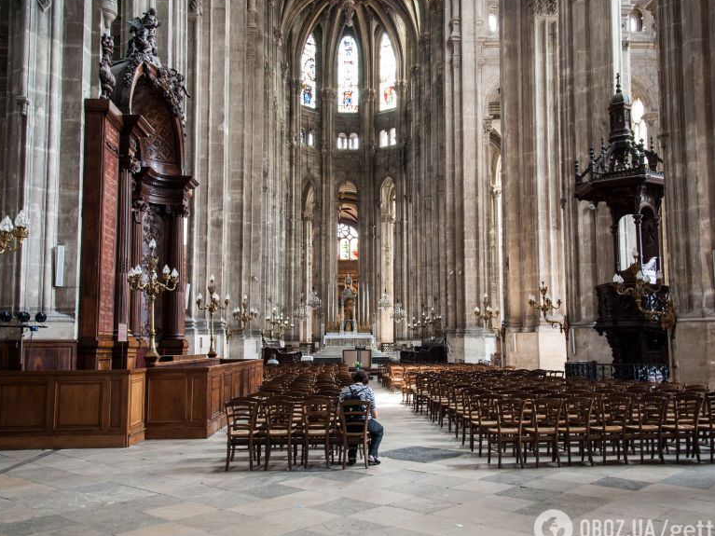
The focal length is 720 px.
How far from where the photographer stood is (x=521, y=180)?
29.0 meters

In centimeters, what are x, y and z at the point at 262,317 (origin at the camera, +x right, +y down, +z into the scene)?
(-505, 262, 3857)

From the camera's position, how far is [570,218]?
2270 centimetres

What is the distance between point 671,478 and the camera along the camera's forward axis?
7.79 metres

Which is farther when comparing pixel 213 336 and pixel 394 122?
pixel 394 122

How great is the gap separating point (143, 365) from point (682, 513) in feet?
36.4

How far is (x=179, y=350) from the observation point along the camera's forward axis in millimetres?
18116

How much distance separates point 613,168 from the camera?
18405mm

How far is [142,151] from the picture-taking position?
1600 centimetres

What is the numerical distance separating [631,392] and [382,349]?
46.8 m

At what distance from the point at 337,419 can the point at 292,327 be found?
47.6 metres

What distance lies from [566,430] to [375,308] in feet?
167

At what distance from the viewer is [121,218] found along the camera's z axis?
539 inches

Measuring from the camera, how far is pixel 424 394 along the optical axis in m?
16.8

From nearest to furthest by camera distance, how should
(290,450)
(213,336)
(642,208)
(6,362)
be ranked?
(290,450) → (6,362) → (642,208) → (213,336)

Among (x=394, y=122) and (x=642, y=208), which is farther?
(x=394, y=122)

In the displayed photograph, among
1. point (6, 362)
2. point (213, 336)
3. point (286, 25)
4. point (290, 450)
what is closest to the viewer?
point (290, 450)

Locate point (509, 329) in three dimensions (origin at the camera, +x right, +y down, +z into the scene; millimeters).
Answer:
(5988, 2422, 28477)

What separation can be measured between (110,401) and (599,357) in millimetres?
14890

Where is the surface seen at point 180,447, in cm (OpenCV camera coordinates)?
(-253, 257, 1043)

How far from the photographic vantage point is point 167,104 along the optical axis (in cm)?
1709

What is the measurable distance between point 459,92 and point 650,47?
9657mm

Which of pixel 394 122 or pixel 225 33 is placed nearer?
pixel 225 33
